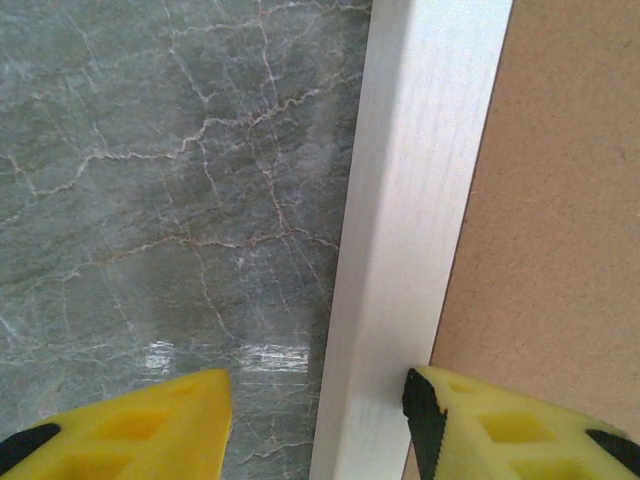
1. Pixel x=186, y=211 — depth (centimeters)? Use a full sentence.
Pixel x=186, y=211 appears at a camera distance of 9.5 centimeters.
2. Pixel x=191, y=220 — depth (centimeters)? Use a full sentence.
Pixel x=191, y=220 appears at a camera distance of 9.6 centimeters.
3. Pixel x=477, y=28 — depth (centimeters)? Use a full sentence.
Pixel x=477, y=28 appears at a camera distance of 6.9 centimeters.
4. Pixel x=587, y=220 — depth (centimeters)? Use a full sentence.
Pixel x=587, y=220 appears at a camera distance of 11.0 centimeters.
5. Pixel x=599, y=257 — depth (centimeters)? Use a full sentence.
Pixel x=599, y=257 appears at a camera distance of 11.4 centimeters.
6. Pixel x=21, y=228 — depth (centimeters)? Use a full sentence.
Pixel x=21, y=228 appears at a camera distance of 9.0 centimeters.
